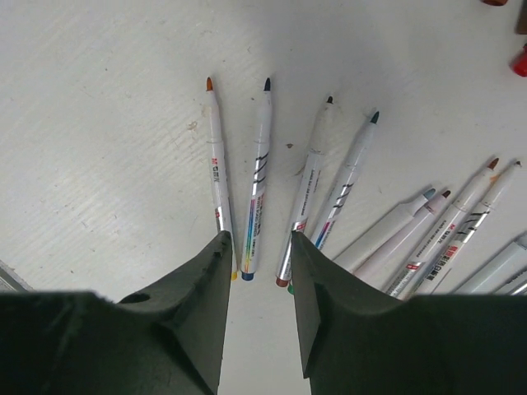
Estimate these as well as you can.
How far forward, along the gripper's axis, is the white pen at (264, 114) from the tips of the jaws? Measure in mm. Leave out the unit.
75
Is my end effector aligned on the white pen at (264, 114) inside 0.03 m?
yes
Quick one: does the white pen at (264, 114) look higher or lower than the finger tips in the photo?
higher
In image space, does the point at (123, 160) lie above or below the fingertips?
above
